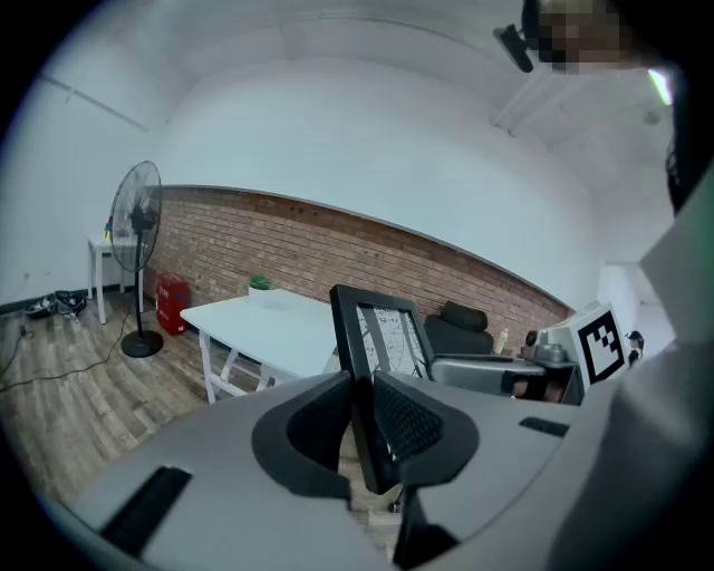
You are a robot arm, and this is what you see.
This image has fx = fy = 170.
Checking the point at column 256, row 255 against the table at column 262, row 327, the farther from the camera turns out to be the point at column 256, row 255.
